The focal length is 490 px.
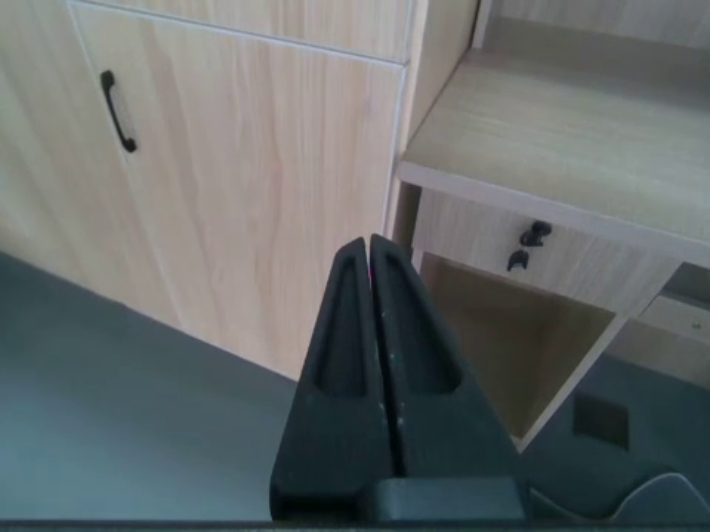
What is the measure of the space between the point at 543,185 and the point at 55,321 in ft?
3.747

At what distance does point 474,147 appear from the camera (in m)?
0.569

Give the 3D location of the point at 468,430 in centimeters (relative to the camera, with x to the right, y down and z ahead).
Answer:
(1.6, 2.4, 7.1)

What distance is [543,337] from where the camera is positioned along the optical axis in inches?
40.46

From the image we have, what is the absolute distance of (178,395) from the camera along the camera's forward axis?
1029 millimetres

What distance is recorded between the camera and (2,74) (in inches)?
25.53

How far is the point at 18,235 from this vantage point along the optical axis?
3.228 ft

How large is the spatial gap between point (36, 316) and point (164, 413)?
0.453 meters

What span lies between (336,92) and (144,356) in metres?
0.846

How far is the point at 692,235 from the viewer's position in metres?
0.495

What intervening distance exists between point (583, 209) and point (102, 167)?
26.35 inches

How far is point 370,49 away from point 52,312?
1084mm

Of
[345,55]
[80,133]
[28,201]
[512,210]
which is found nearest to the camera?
[345,55]

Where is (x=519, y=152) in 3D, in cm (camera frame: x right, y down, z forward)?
(18.7, -12.8, 56.7)

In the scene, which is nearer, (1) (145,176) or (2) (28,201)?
(1) (145,176)

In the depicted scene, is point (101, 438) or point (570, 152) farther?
point (101, 438)

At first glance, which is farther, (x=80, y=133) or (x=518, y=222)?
(x=80, y=133)

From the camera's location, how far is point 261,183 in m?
0.636

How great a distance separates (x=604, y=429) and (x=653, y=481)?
12.5cm

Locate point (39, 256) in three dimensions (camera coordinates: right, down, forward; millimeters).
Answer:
(-719, -21, 1024)

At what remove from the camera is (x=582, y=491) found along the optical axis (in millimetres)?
1007

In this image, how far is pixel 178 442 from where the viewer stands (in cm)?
96.3

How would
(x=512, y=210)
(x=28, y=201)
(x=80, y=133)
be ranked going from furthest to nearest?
(x=28, y=201), (x=80, y=133), (x=512, y=210)
